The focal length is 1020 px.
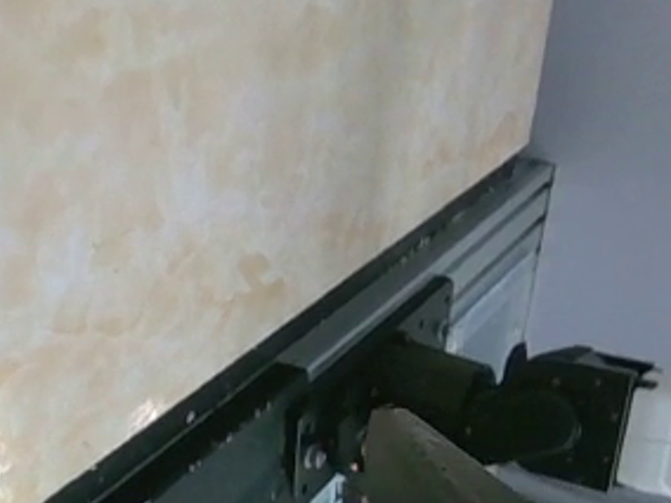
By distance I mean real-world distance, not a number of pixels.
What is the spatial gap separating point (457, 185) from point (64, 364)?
0.375 meters

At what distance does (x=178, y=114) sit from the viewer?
1.249ft

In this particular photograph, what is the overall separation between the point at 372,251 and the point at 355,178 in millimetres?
62

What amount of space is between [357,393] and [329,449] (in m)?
0.039

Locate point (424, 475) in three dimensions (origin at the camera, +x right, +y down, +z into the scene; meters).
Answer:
(0.010, 0.026, 0.119)

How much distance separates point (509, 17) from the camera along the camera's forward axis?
68.4 cm

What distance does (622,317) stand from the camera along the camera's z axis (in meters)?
0.873

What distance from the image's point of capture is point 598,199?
846mm

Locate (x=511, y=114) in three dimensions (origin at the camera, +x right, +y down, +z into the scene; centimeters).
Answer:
(11.7, -9.3, 73.7)

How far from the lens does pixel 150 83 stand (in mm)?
362

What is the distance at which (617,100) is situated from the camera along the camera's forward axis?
810 mm

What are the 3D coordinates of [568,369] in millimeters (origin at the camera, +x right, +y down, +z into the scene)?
(116, 61, 547)

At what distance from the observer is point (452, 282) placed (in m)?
0.704

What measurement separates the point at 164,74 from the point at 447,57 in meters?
0.275

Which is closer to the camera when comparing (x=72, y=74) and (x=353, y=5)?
(x=72, y=74)

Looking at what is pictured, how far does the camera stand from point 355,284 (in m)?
0.575

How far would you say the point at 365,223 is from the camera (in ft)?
1.854

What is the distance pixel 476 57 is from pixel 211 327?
285mm

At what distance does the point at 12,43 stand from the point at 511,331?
64.5 cm
